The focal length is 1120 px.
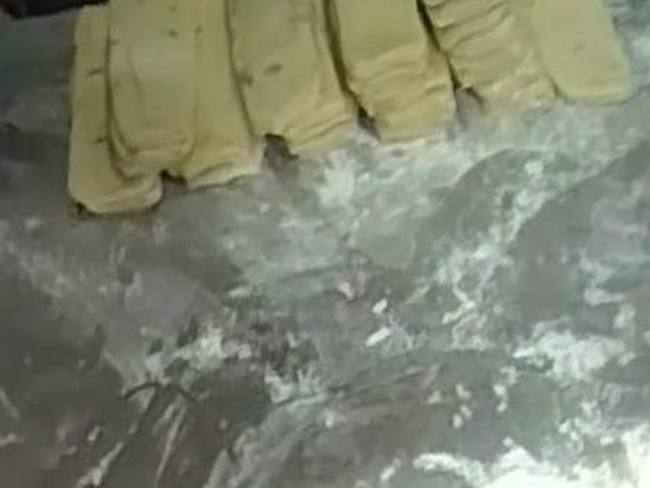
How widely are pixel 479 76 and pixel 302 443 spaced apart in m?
0.275

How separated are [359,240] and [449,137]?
0.106 meters

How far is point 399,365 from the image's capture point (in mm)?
639

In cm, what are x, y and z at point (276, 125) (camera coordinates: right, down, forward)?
(-3.2, -7.8, 74.0)

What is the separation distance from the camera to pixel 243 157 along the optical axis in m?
0.738

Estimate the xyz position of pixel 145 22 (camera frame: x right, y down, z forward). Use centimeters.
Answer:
(-12.8, -15.8, 79.5)

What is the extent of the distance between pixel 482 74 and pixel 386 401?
0.235 metres

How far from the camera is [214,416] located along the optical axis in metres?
0.625

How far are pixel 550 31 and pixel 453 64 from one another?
0.112m

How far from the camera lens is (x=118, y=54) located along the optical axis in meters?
0.763

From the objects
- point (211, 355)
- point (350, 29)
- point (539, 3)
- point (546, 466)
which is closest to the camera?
point (546, 466)

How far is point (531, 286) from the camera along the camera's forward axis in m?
0.667

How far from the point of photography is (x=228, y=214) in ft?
2.397

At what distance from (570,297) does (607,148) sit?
0.128 meters

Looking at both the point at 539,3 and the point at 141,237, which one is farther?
the point at 539,3

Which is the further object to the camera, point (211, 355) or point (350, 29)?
point (350, 29)

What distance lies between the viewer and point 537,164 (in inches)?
28.84

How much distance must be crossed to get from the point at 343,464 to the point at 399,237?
16.2 cm

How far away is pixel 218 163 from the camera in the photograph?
739 millimetres

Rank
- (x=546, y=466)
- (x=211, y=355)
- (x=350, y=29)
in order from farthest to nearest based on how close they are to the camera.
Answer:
(x=350, y=29) > (x=211, y=355) > (x=546, y=466)

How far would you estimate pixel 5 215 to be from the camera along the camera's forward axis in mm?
745

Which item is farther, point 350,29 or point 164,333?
point 350,29

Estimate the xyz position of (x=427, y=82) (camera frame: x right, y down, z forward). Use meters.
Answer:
(0.066, -0.104, 0.716)
